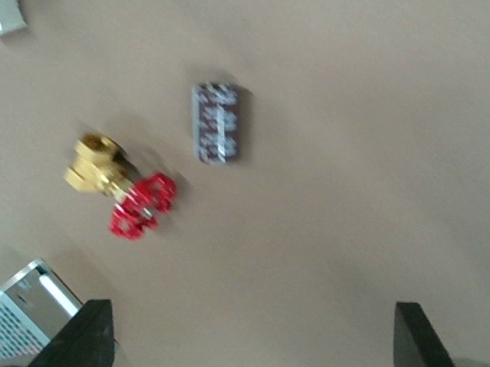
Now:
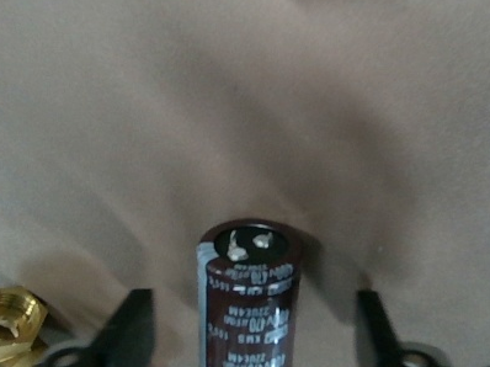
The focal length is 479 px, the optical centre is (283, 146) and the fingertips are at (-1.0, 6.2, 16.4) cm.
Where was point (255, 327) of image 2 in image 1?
[219, 120]
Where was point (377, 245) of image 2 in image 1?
[276, 91]
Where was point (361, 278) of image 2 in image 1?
[272, 110]
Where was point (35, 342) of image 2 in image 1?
[114, 158]
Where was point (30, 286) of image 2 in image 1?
[108, 134]
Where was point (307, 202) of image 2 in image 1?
[243, 71]
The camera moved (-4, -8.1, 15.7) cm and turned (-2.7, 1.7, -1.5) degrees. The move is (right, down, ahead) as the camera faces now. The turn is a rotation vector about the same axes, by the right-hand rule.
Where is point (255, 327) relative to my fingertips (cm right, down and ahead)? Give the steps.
Same point in image 1: (219, 120)
Lens distortion: small
Without the rotation = (219, 120) rotated by (2.7, -1.7, 1.5) degrees = (205, 95)
Disparity in y = 95 - 327 = -232 px
Pixels from centre = 95 - 146 = -51 px
Depth = (focal length * move down - pixels from centre * move ahead) / disparity = (479 * (-8.1) - (-51) * 15.7) / (-232) = (-3879.9 - (-800.7)) / (-232) = -3079.2 / (-232) = 13.3 cm
Right of the camera = (x - centre x) * depth / focal length = (255 - 283) * 13.3 / 479 = -0.8 cm
Down from the camera = (y - centre y) * depth / focal length = (327 - 146) * 13.3 / 479 = 5.0 cm
Offset = (right, down, depth) - fingertips = (-0.8, 5.0, 13.3) - (-1.0, 6.2, 16.4) = (0.2, -1.2, -3.1) cm
Would closing now pinch that exact spot? maybe
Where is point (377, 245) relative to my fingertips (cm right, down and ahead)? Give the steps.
Same point in image 1: (276, 91)
Lens distortion: small
Without the rotation = (276, 91) rotated by (2.7, -1.7, 1.5) degrees = (263, 68)
Disparity in y = 68 - 245 = -177 px
Pixels from centre = 68 - 146 = -78 px
Depth = (focal length * move down - pixels from centre * move ahead) / disparity = (479 * (-8.1) - (-78) * 15.7) / (-177) = (-3879.9 - (-1224.6)) / (-177) = -2655.3 / (-177) = 15.0 cm
Right of the camera = (x - centre x) * depth / focal length = (377 - 283) * 15.0 / 479 = 2.9 cm
Down from the camera = (y - centre y) * depth / focal length = (245 - 146) * 15.0 / 479 = 3.1 cm
Offset = (right, down, depth) - fingertips = (2.9, 3.1, 15.0) - (-1.0, 6.2, 16.4) = (3.9, -3.1, -1.4) cm
Would closing now pinch that exact spot? no
